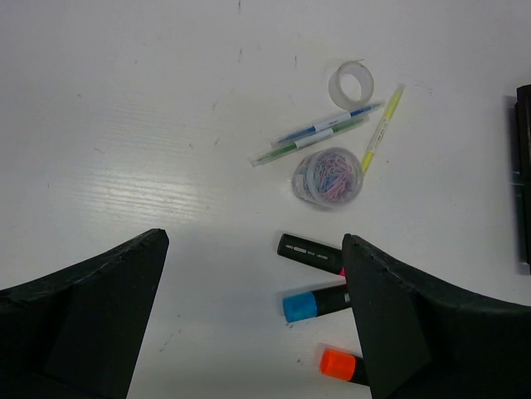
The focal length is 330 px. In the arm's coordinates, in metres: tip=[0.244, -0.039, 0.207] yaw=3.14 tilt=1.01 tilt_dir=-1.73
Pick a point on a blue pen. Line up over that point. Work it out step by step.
Blue pen: at (299, 135)
Going straight down, the gripper lands at: (213, 238)
Gap right in the picture: about 0.094 m
Gap up in the picture: about 0.116 m
Picture right, in the arm's axes = (cos(yaw), sin(yaw)) = (cos(3.14), sin(3.14)) = (-1.000, 0.002)
Picture up, in the arm's axes = (-sin(yaw), cos(yaw)) = (-0.002, -1.000)
Move = gap right * picture right + gap up * picture up = 0.094 * (-1.000, 0.002) + 0.116 * (-0.002, -1.000) = (-0.094, -0.116) m
Goal = tip + move = (0.244, -0.039) + (-0.094, -0.116) = (0.150, -0.155) m
Distance to move = sqrt((-0.094)^2 + (-0.116)^2) = 0.149 m
Lined up before the move (within 0.02 m)? 0.149 >= 0.02, so no
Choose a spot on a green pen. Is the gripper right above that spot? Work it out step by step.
Green pen: at (342, 128)
Going straight down, the gripper lands at: (213, 238)
Gap right in the picture: about 0.146 m
Gap up in the picture: about 0.128 m
Picture right, in the arm's axes = (cos(yaw), sin(yaw)) = (cos(3.14), sin(3.14)) = (-1.000, 0.002)
Picture up, in the arm's axes = (-sin(yaw), cos(yaw)) = (-0.002, -1.000)
Move = gap right * picture right + gap up * picture up = 0.146 * (-1.000, 0.002) + 0.128 * (-0.002, -1.000) = (-0.146, -0.128) m
Goal = tip + move = (0.244, -0.039) + (-0.146, -0.128) = (0.098, -0.167) m
Distance to move = sqrt((-0.146)^2 + (-0.128)^2) = 0.194 m
Lined up (within 0.02 m)? 0.194 >= 0.02, so no
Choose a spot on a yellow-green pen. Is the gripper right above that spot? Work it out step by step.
Yellow-green pen: at (387, 114)
Going straight down, the gripper lands at: (213, 238)
Gap right in the picture: about 0.208 m
Gap up in the picture: about 0.152 m
Picture right, in the arm's axes = (cos(yaw), sin(yaw)) = (cos(3.14), sin(3.14)) = (-1.000, 0.002)
Picture up, in the arm's axes = (-sin(yaw), cos(yaw)) = (-0.002, -1.000)
Move = gap right * picture right + gap up * picture up = 0.208 * (-1.000, 0.002) + 0.152 * (-0.002, -1.000) = (-0.208, -0.152) m
Goal = tip + move = (0.244, -0.039) + (-0.208, -0.152) = (0.036, -0.191) m
Distance to move = sqrt((-0.208)^2 + (-0.152)^2) = 0.258 m
Lined up (within 0.02 m)? 0.258 >= 0.02, so no
